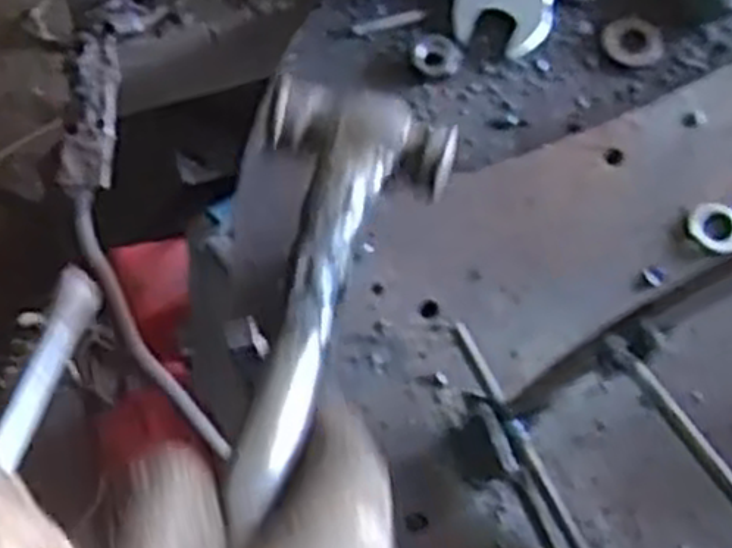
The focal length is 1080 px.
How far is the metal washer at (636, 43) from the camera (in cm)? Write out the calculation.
Edges: (599, 43), (664, 43)
Real span ≈ 2.8 cm
Span in the image = 664 - 599 = 65 px
Depth = focal length * real span / span in the image = 1080 * 2.8 / 65 = 46.5 cm
